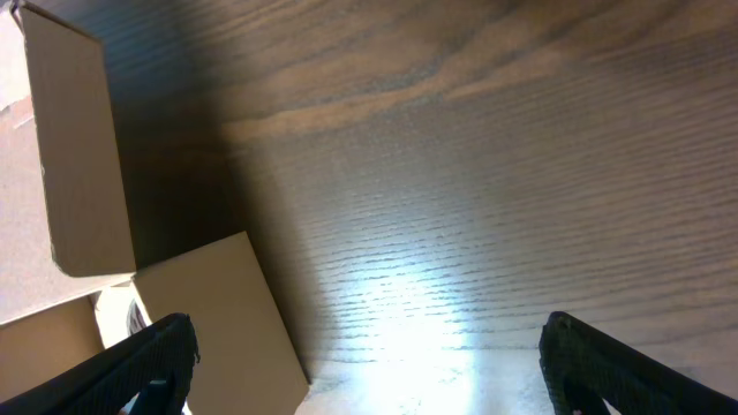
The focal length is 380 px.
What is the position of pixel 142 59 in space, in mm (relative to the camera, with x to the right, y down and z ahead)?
(-167, -109, 277)

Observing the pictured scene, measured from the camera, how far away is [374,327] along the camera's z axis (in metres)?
0.27

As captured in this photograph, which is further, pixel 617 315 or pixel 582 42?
pixel 617 315

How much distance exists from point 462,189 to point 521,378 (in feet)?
0.43

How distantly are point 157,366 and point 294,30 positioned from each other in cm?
21.8

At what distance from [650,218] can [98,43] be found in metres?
0.32

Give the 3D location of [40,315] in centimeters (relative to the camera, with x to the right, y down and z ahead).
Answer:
(-25.1, 8.5, 28.7)

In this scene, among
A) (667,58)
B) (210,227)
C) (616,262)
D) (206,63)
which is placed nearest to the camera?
(667,58)

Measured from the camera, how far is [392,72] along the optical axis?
8.96 inches

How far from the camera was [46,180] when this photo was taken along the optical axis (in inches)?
6.45

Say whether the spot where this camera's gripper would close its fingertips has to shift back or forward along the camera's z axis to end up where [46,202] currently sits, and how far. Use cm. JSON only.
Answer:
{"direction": "forward", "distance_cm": 6.6}

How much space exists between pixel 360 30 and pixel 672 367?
27.1 centimetres

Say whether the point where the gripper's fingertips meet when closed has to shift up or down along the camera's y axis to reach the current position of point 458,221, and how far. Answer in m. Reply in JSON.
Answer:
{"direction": "up", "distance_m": 0.025}

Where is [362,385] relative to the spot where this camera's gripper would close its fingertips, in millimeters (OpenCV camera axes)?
(-2, 99, 183)

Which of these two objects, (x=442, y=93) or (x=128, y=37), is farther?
(x=128, y=37)

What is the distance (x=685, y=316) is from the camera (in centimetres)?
20.8

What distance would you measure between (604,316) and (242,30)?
29.2cm

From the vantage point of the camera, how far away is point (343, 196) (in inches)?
9.95

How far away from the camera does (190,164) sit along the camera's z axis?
0.28 meters

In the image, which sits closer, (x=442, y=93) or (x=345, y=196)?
(x=442, y=93)

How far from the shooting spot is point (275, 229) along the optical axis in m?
0.27

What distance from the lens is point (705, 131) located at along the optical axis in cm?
18.9

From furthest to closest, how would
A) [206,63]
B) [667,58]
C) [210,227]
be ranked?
[210,227]
[206,63]
[667,58]

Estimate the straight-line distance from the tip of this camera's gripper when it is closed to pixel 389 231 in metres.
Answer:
0.15

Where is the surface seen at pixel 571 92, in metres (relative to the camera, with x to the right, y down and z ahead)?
(0.112, -0.062, 0.203)

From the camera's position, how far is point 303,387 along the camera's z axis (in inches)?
11.26

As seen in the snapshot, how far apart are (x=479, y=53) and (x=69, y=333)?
0.37 m
